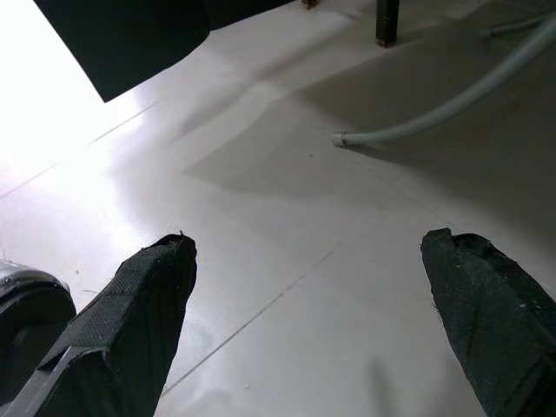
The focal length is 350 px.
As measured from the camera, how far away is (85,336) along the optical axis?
0.197ft

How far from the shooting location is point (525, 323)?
0.063 metres

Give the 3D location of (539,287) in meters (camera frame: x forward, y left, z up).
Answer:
(0.068, -0.050, -0.016)

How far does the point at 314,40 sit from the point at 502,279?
2.769 feet

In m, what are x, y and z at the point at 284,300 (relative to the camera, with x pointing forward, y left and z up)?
(0.433, -0.005, -0.118)

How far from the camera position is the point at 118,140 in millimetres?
714

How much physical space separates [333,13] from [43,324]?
906 millimetres

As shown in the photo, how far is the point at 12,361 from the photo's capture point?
21.4 cm

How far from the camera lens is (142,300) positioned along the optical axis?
0.223 ft

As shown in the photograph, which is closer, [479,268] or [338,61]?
[479,268]

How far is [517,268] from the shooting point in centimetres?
7.4

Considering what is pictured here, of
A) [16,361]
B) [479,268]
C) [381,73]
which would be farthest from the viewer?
[381,73]

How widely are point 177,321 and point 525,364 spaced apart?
0.240 feet

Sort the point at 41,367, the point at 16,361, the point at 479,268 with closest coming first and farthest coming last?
the point at 41,367
the point at 479,268
the point at 16,361

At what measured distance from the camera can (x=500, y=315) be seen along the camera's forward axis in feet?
0.225

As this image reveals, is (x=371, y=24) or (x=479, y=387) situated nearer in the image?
(x=479, y=387)

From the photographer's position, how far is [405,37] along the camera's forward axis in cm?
76.2

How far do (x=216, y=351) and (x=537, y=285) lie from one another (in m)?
0.393

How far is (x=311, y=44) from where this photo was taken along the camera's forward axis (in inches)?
31.64

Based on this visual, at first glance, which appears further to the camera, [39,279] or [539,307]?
[39,279]

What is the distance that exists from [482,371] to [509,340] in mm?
13

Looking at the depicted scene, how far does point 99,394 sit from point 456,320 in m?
0.077

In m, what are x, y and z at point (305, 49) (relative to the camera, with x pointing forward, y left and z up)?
(0.795, -0.056, 0.352)
